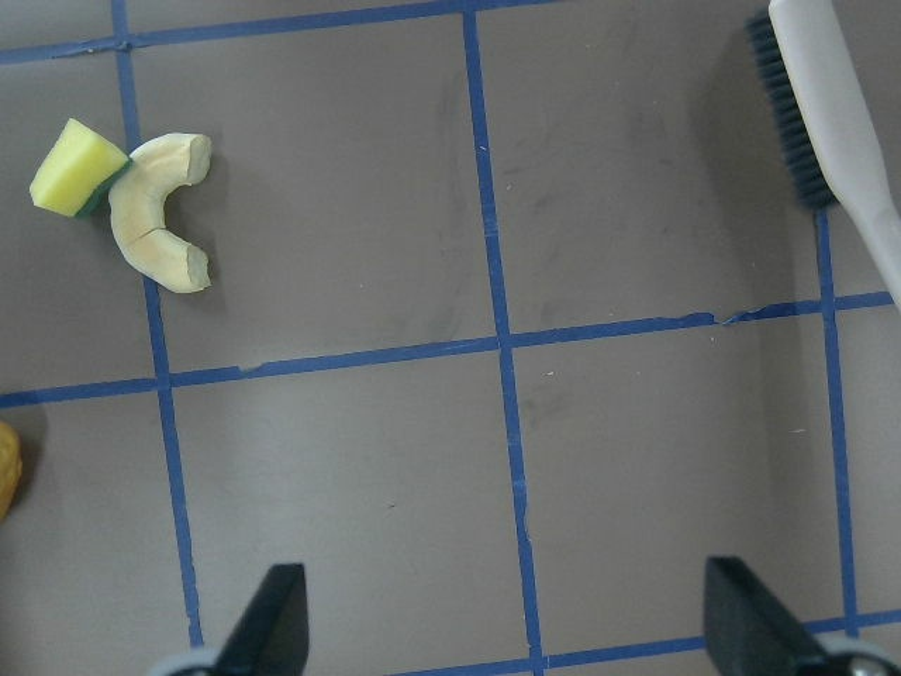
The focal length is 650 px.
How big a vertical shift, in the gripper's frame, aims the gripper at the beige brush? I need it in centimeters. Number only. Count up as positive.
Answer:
17.6
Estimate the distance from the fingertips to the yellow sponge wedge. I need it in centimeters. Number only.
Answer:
39.0
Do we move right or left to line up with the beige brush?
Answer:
right
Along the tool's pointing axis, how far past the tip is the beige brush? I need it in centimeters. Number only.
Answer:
26.7
